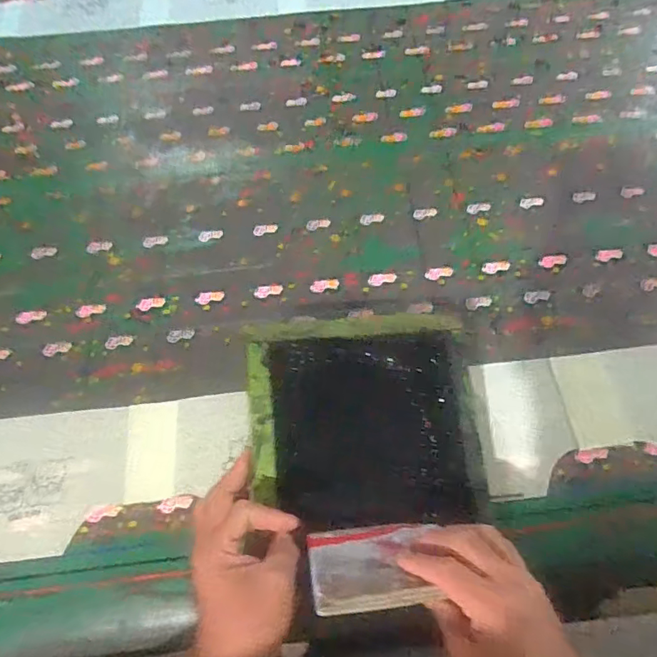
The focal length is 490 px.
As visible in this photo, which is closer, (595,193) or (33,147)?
(595,193)

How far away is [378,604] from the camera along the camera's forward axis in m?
0.374

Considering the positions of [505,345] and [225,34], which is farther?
[225,34]

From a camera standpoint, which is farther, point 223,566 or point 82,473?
point 82,473

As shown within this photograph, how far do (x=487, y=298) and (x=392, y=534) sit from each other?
0.326 metres

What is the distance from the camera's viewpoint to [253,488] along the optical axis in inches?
17.87

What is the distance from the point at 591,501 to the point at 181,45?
3.169 ft

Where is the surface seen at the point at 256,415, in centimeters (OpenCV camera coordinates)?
(-7.0, 8.5, 48.0)

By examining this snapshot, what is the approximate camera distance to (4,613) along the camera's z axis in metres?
0.491

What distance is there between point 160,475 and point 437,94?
717 millimetres

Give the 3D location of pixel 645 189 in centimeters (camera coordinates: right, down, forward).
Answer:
(46.0, -20.1, 71.3)

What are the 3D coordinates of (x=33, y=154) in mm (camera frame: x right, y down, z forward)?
(-470, -278, 783)

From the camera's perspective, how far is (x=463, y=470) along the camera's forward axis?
493 mm

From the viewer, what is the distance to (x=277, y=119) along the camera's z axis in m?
0.800

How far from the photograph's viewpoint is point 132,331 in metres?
0.625

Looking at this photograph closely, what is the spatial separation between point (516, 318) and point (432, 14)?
2.146ft

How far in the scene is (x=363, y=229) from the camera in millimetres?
692

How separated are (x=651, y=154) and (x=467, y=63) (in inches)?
13.14

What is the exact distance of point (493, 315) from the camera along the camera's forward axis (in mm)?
625

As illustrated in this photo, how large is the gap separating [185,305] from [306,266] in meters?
0.168

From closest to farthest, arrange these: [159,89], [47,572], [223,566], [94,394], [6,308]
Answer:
[223,566], [47,572], [94,394], [6,308], [159,89]

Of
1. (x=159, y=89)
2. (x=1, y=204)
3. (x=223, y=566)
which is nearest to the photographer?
(x=223, y=566)

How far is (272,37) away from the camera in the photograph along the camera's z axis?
89.6cm
